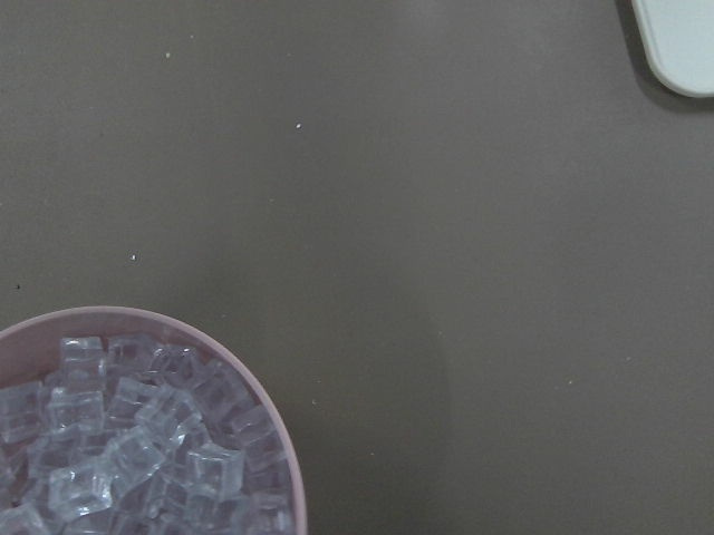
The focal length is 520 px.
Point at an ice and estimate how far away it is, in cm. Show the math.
Pixel: (80, 487)
Edges: (49, 500), (110, 479)
Span in the image = √((110 − 49)² + (500 − 479)²) = 65 px
Physical span ≈ 3.3 cm
Depth = focal length × physical span ÷ span in the image = 520 × 3.3 ÷ 65 = 26.4 cm
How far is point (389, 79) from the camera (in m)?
0.387
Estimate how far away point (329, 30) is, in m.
0.397
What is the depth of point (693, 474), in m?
0.320
